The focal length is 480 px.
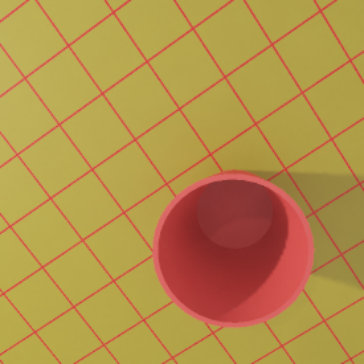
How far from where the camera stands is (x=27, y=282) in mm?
377

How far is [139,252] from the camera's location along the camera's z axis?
36.2 centimetres

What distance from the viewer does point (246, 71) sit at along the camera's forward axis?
328 millimetres

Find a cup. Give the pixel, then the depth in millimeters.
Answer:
(233, 249), 347 millimeters

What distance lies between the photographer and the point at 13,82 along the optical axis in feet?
1.145

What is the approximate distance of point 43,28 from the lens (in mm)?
339

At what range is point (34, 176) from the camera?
36.0 centimetres

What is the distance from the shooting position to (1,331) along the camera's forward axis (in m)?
0.388

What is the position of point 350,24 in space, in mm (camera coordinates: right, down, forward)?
(113, -106, 313)

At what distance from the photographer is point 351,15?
0.312 meters

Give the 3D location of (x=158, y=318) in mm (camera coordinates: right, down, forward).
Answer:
(-18, 106, 370)
